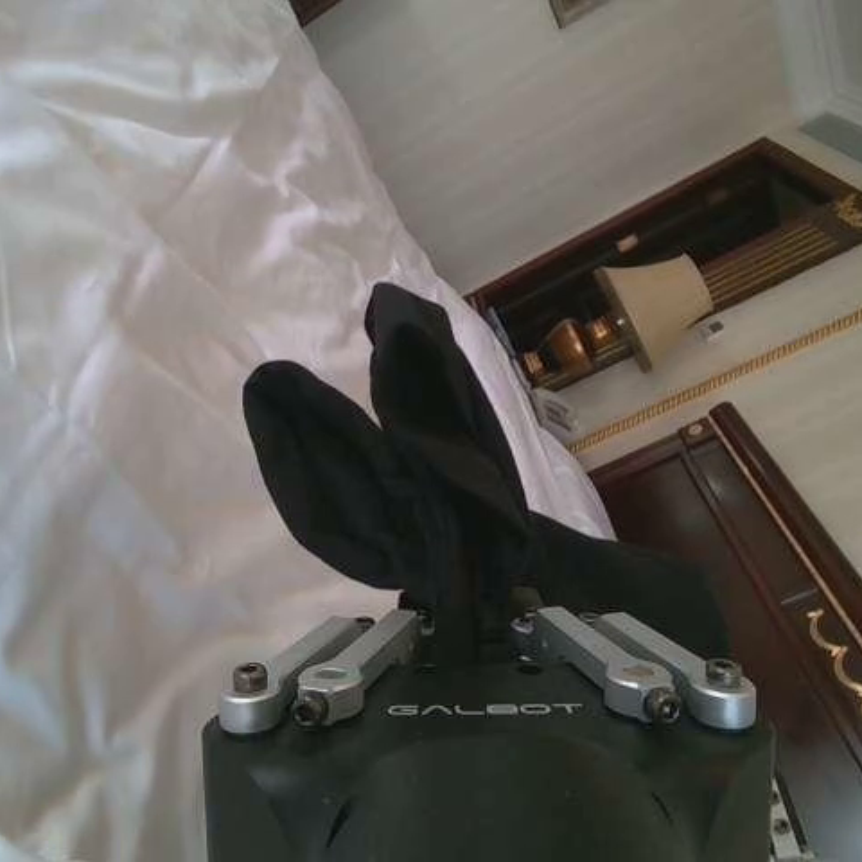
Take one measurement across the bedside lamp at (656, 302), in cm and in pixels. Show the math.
Actual size ≈ 32.5 cm
Edges: (618, 322), (703, 279)
Size in pixels = √((703 − 618)² + (322 − 279)²) = 95 px
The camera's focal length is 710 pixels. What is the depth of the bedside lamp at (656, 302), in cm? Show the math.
Distance from the camera = focal length × actual size ÷ size in pixels = 710 × 32.5 ÷ 95 = 242.9 cm
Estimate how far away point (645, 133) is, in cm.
338.4
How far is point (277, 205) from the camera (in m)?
0.738
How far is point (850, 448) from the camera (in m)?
2.060
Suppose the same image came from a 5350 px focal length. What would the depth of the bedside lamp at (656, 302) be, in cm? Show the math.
Distance from the camera = focal length × actual size ÷ size in pixels = 5350 × 32.5 ÷ 95 = 1830.3 cm
